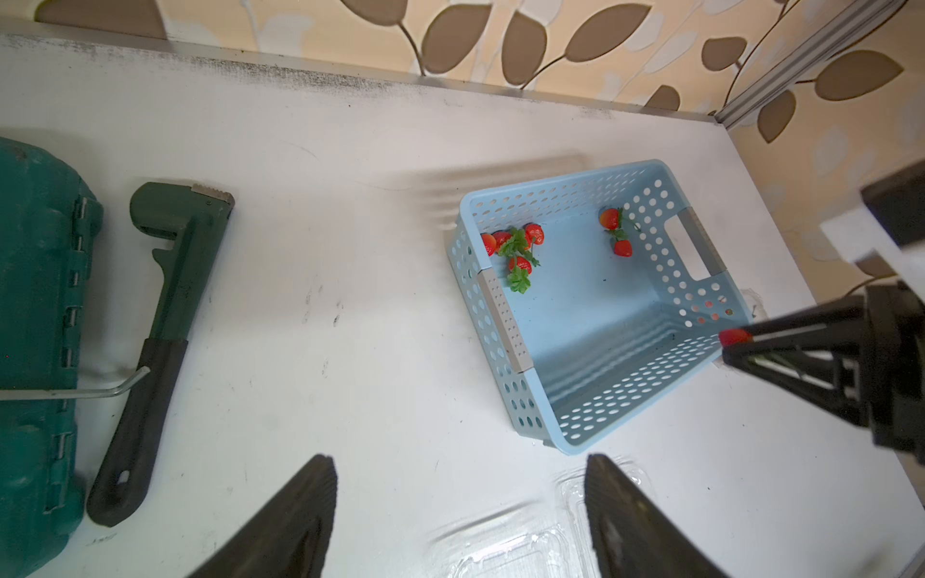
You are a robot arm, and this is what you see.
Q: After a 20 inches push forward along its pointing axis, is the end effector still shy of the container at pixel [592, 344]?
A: no
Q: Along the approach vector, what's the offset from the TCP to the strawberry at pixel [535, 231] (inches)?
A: 11.5 inches
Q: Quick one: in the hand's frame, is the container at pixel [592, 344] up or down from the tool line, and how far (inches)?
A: 5.2 inches down
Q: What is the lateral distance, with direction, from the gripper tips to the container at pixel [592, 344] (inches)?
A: 5.9 inches right
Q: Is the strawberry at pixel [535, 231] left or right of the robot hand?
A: right
